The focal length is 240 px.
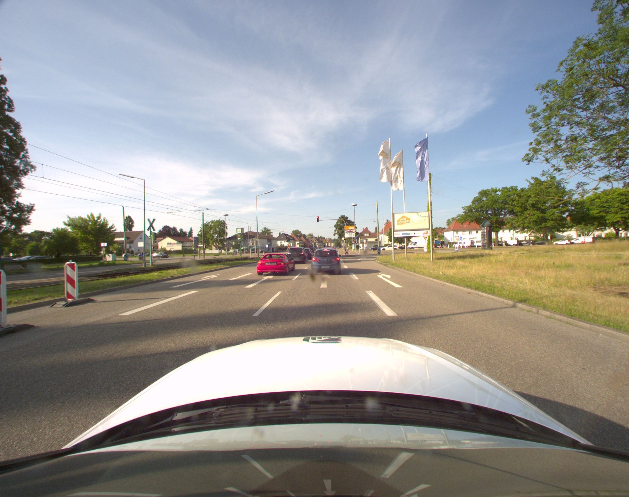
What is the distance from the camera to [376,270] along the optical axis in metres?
15.3

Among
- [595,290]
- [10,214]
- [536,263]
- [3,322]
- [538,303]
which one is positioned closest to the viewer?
[3,322]

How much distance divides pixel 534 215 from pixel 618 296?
39376 millimetres

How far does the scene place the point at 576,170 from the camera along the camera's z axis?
8341 mm

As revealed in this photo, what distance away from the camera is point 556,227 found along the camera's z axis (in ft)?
115

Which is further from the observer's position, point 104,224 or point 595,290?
point 104,224

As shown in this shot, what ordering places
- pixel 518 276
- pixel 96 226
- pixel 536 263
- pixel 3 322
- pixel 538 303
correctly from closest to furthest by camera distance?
pixel 3 322
pixel 538 303
pixel 518 276
pixel 536 263
pixel 96 226

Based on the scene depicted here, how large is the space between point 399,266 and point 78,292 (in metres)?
16.0

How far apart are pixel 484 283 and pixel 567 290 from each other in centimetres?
232

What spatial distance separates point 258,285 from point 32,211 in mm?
38477

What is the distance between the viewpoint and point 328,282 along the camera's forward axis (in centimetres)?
1024

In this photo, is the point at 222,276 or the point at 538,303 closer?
the point at 538,303

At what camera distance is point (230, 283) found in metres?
10.2

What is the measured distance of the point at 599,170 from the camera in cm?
971

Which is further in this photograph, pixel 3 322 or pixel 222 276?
pixel 222 276

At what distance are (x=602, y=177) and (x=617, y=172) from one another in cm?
162

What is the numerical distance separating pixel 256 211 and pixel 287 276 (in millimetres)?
20505

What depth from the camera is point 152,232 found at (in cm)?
2294

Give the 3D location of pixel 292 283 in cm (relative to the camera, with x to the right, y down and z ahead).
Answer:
(-112, 153, 993)

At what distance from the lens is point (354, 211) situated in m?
60.3

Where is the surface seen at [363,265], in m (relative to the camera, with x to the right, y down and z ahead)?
(3.69, 1.48, 19.42)

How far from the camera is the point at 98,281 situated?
406 inches

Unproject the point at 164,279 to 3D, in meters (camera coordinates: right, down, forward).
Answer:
(-7.43, 1.55, 11.34)
